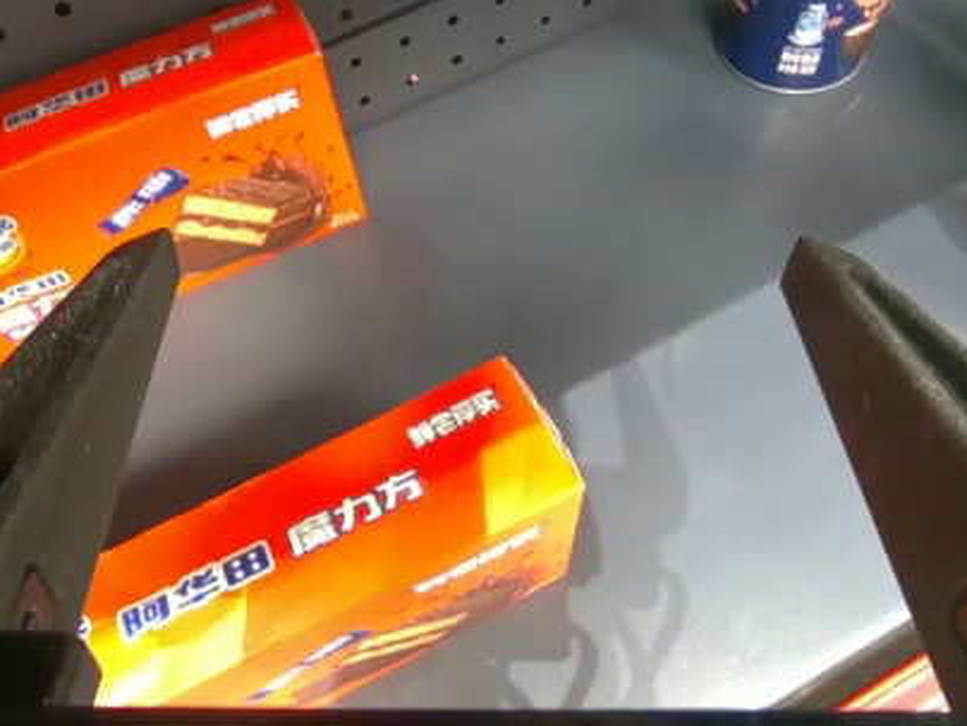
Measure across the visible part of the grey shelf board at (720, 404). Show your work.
Physical size ≈ 28.6 cm
Edge pixels: (543, 54), (849, 657)
Apparent size = √((849 - 543)² + (657 - 54)²) = 676 px
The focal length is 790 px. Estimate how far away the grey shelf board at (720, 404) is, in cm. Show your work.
Distance = focal length · physical size / apparent size = 790 · 28.6 / 676 = 33.4 cm
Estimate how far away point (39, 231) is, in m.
0.283
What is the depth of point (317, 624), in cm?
17.4
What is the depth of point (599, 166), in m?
0.356
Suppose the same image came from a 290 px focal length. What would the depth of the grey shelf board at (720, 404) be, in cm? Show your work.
Distance = focal length · physical size / apparent size = 290 · 28.6 / 676 = 12.3 cm
